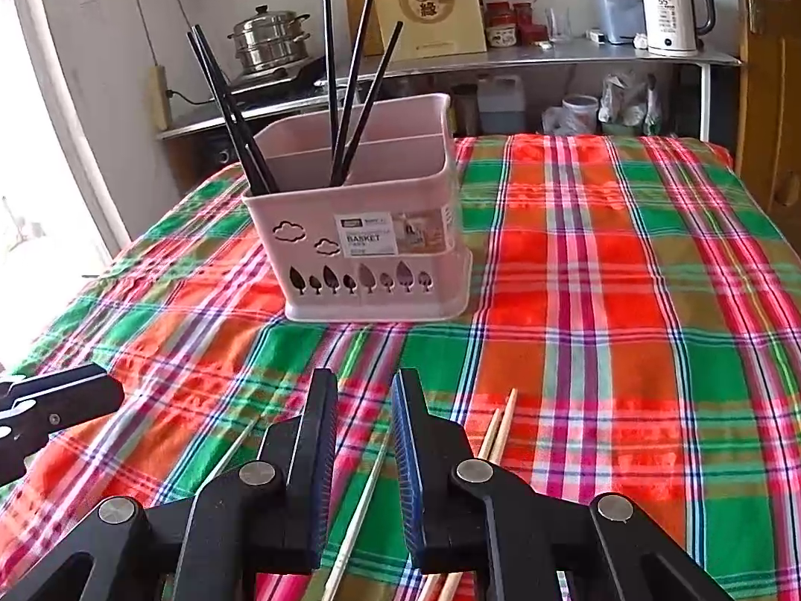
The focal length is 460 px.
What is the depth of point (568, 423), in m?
0.225
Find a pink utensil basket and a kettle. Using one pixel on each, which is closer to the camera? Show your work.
Pink utensil basket: at (373, 250), depth ~ 31.1 cm
Kettle: at (671, 28), depth ~ 83.4 cm
Compare the depths: 31.1 < 83.4
Closer: pink utensil basket
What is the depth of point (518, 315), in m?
0.301
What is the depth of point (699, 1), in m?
0.779
